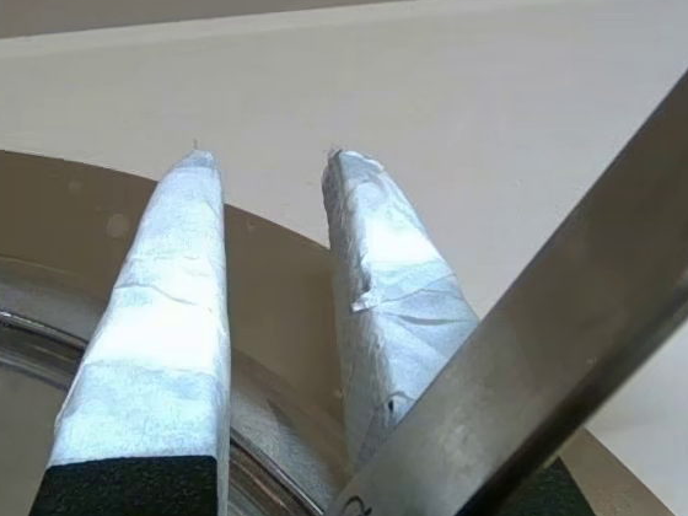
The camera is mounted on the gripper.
**Need to know the nearer one: the point at (445, 143) or the point at (15, 275). Answer in a sentence.**
That's the point at (15, 275).

**Depth order question: does the point at (224, 37) come after the point at (315, 451) going away from the camera? True or false?**
true

**Estimate the distance from the camera to the point at (198, 9). Tell me briefly.**
0.203 m, roughly.

